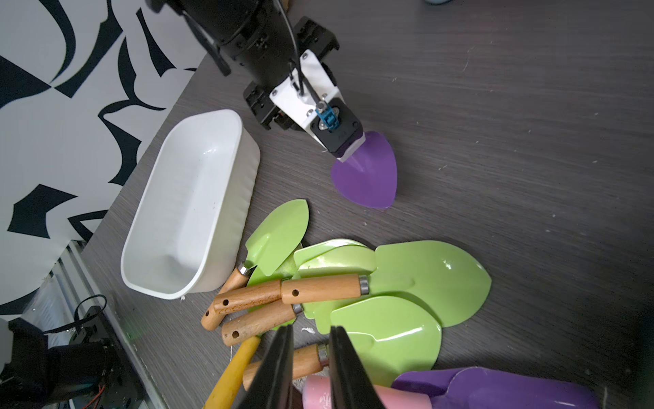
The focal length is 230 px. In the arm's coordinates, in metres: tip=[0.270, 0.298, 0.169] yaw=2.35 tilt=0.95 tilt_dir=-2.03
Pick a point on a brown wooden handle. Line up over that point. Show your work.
Brown wooden handle: pixel (335, 287)
Spot straight below the gripper: (316, 337)
Offset right in the picture: about -0.036 m (measured parallel to the ground, though from here the point appears right of the landing spot)
Offset up in the picture: about 0.030 m
Picture right, in the arm's axes = (cos(yaw), sin(yaw)) = (cos(2.35), sin(2.35)) = (-0.703, 0.711)
Picture up, in the arm's axes = (-sin(yaw), cos(yaw)) = (-0.711, -0.703)
Move = offset right * picture right + offset up * picture up = -0.036 * (-0.703, 0.711) + 0.030 * (-0.711, -0.703) = (0.004, -0.047) m
Goal = tip + move = (0.270, 0.298) + (0.004, -0.047) = (0.274, 0.251) m
Length of the move = sqrt(0.004^2 + (-0.047)^2) = 0.047 m
Lined up before the move (within 0.02 m)? 0.047 >= 0.02, so no
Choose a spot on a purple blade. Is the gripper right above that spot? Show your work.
Purple blade: pixel (364, 176)
Spot straight below the gripper: (316, 337)
Offset right in the picture: about 0.008 m
Offset up in the picture: about 0.120 m
Picture right, in the arm's axes = (cos(yaw), sin(yaw)) = (cos(2.35), sin(2.35)) = (-0.703, 0.711)
Picture up, in the arm's axes = (-sin(yaw), cos(yaw)) = (-0.711, -0.703)
Move = offset right * picture right + offset up * picture up = 0.008 * (-0.703, 0.711) + 0.120 * (-0.711, -0.703) = (-0.091, -0.079) m
Goal = tip + move = (0.270, 0.298) + (-0.091, -0.079) = (0.179, 0.219) m
Length of the move = sqrt((-0.091)^2 + (-0.079)^2) = 0.121 m
Lined up (within 0.02 m)? 0.121 >= 0.02, so no
